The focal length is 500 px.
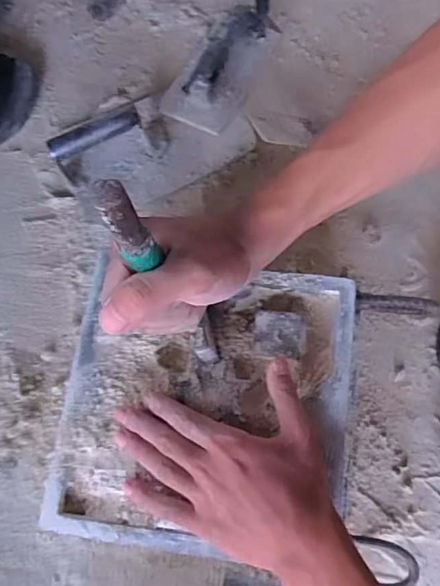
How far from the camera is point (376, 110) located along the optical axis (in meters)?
0.291

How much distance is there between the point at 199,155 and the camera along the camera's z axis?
0.605 m

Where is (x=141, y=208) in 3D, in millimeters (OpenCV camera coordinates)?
(-92, -101, 596)

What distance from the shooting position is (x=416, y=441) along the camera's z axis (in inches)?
19.40

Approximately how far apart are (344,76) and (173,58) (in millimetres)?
226

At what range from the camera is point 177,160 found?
0.608 m

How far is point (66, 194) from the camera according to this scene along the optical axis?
2.002 ft

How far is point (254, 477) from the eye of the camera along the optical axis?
1.112ft

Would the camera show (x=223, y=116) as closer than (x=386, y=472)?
No

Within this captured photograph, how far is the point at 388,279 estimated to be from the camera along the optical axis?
1.791 ft

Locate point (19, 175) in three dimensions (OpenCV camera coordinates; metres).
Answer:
(-0.248, -0.146, 0.634)

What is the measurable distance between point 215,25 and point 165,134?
0.176 metres

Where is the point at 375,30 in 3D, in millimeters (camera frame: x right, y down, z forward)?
(213, -359, 672)

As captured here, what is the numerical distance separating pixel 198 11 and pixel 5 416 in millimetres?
568

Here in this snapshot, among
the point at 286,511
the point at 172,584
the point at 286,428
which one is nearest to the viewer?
the point at 286,511

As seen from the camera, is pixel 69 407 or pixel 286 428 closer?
pixel 286 428

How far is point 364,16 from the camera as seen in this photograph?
26.66 inches

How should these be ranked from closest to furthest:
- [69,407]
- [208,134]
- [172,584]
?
1. [69,407]
2. [172,584]
3. [208,134]

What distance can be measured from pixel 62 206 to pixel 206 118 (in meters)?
0.205

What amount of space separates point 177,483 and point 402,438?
10.03 inches

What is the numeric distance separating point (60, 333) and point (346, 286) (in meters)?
0.329

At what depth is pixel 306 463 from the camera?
35.0cm
